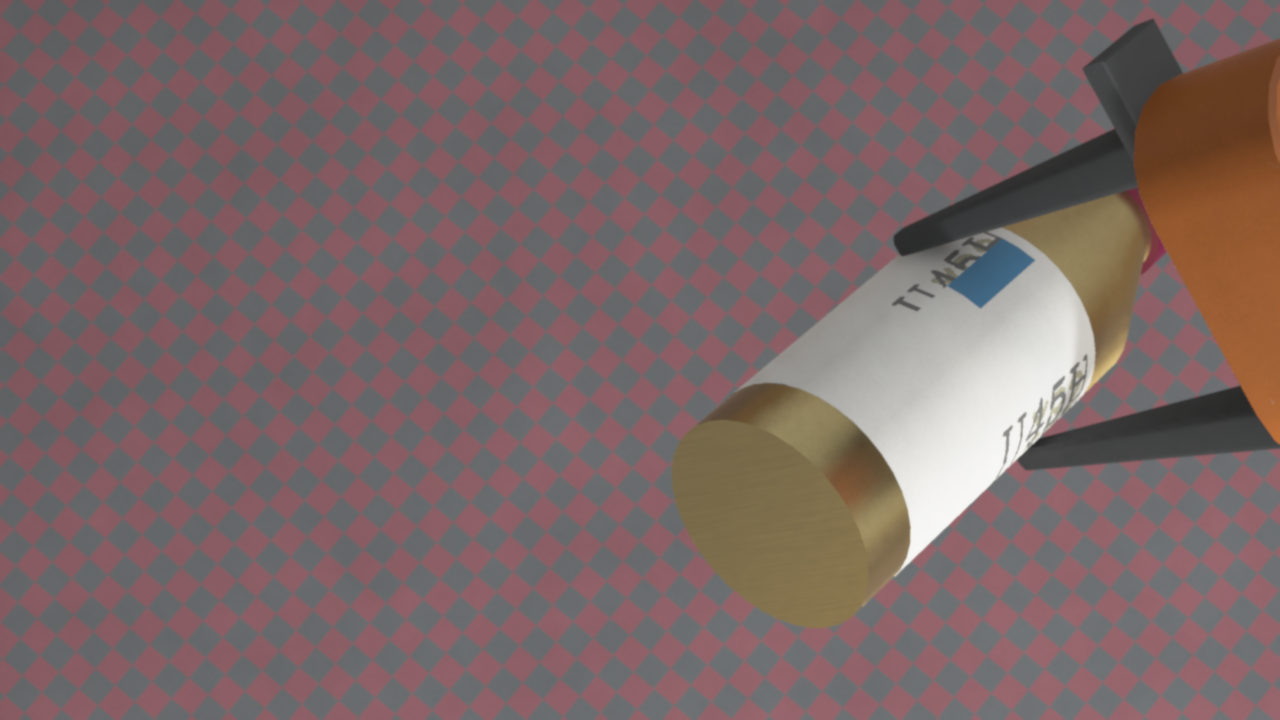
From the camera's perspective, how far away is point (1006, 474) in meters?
0.909

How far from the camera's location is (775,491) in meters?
0.543

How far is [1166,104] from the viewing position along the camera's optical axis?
509mm

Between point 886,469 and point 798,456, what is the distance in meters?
0.020

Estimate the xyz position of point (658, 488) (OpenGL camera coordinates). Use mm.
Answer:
(6, -44, -911)

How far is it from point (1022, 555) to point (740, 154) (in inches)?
6.70

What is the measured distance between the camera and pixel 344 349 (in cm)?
92.1

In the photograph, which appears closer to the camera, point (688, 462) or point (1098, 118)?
point (688, 462)

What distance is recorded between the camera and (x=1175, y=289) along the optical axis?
917 mm

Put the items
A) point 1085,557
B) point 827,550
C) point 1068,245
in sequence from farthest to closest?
point 1085,557, point 1068,245, point 827,550

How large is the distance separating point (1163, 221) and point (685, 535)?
41.8 centimetres

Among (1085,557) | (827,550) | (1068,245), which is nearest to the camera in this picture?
(827,550)

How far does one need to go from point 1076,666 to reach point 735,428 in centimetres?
39.0

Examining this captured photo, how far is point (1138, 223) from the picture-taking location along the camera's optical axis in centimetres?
61.7

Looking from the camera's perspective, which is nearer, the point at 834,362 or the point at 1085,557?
the point at 834,362

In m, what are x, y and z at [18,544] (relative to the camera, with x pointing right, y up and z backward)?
(-0.214, -0.064, -0.913)

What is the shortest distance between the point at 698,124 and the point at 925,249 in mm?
356

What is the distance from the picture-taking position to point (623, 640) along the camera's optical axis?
90.3 centimetres

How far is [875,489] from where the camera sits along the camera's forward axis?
0.536m

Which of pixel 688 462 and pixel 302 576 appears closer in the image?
pixel 688 462

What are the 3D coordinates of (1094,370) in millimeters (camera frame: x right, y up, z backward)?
(102, -2, -592)

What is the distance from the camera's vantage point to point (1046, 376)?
0.574m

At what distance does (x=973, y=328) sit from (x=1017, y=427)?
0.95 inches
